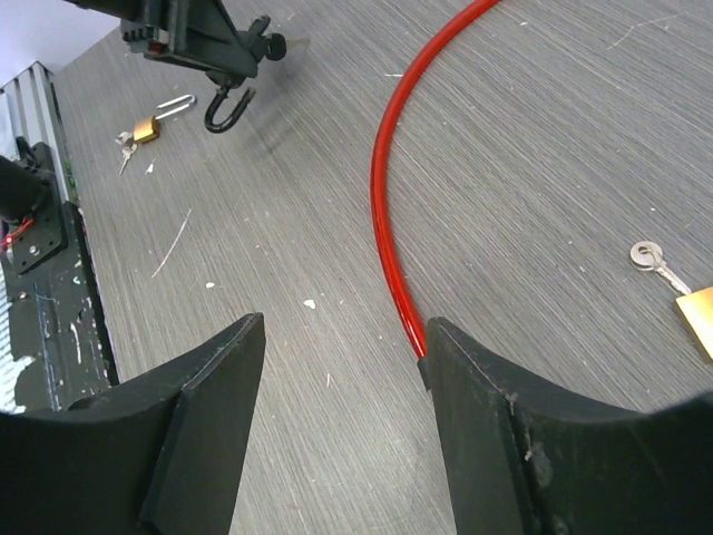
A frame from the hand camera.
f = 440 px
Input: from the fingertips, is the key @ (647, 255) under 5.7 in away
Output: no
